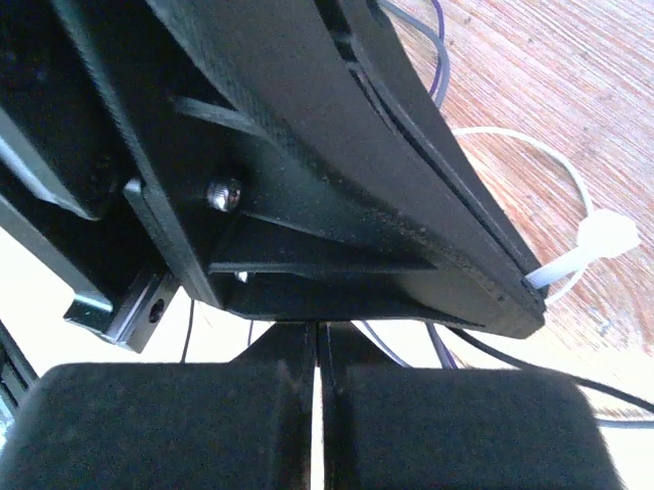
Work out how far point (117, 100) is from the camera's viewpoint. The depth is 0.048 metres.
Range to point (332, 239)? Estimated at 0.086 metres.
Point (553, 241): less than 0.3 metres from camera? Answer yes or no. yes
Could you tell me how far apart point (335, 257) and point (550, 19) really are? Just about 0.125 metres.
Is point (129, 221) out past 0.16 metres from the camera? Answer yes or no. no
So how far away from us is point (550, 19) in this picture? Maybe 0.140 metres.
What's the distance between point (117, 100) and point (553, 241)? My estimate is 0.148 metres.
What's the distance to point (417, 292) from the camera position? Approximately 0.094 metres.
